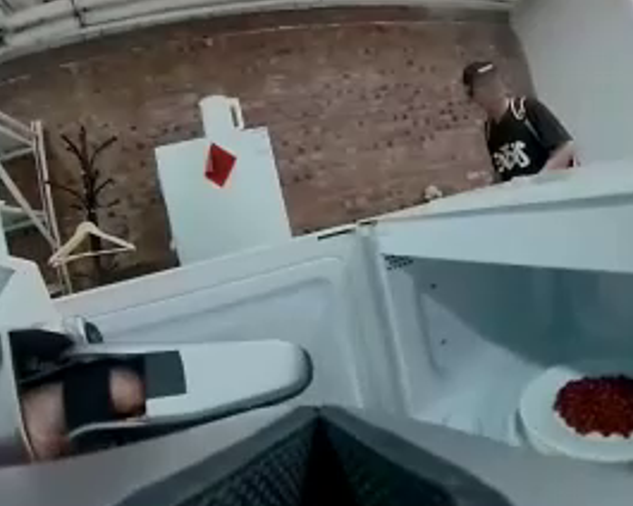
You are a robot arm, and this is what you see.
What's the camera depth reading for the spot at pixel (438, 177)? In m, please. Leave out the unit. 2.30
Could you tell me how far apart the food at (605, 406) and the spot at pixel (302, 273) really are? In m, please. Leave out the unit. 0.27
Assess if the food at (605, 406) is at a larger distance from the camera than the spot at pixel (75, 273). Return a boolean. False
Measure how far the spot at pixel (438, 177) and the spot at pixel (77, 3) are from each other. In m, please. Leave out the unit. 2.38
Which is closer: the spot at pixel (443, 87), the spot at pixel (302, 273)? spot at pixel (302, 273)
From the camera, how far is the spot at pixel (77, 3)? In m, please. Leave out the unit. 1.39
